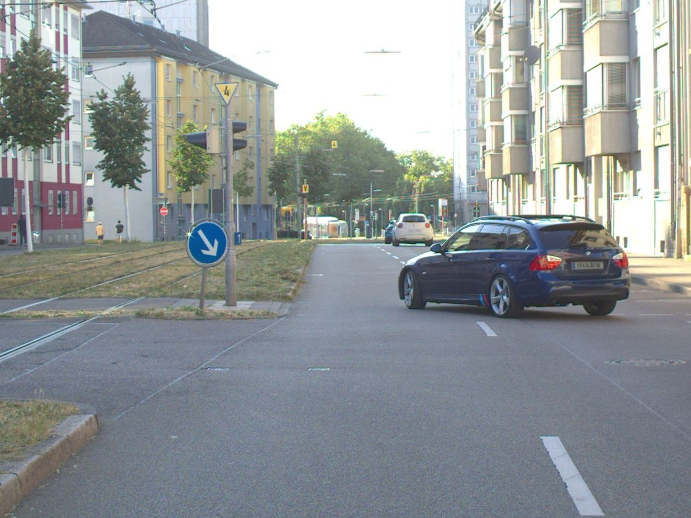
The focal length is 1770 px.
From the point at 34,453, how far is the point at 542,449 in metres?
3.22

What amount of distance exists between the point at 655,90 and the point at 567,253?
30.0 m

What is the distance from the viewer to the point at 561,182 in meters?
77.3

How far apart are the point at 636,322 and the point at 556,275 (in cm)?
125

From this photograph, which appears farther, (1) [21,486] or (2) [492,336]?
(2) [492,336]

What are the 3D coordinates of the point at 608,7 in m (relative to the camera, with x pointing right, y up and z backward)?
(8.28, 7.87, -55.64)

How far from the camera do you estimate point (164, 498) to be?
9339 millimetres

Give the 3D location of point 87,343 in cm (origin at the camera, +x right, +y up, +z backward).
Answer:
(-280, -91, -1930)

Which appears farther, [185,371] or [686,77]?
[686,77]

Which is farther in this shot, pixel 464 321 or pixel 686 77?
pixel 686 77

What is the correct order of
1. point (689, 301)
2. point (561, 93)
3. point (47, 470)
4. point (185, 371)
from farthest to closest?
point (561, 93) > point (689, 301) > point (185, 371) > point (47, 470)

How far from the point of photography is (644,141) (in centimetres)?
5338

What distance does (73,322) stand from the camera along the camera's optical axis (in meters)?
22.9

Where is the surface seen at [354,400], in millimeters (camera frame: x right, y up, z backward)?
(71, -1101, -13863)

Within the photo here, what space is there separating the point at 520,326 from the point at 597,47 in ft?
135

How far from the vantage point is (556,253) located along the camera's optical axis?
2406cm

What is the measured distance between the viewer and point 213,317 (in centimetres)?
2401

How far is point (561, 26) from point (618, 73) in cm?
2102

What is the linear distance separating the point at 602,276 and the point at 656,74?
98.5ft

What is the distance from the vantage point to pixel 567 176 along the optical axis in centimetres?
7319

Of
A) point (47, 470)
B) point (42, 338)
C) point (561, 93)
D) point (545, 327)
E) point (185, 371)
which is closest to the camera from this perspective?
point (47, 470)

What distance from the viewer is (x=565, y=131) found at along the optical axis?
66.0 m

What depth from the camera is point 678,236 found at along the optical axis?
48.2 metres
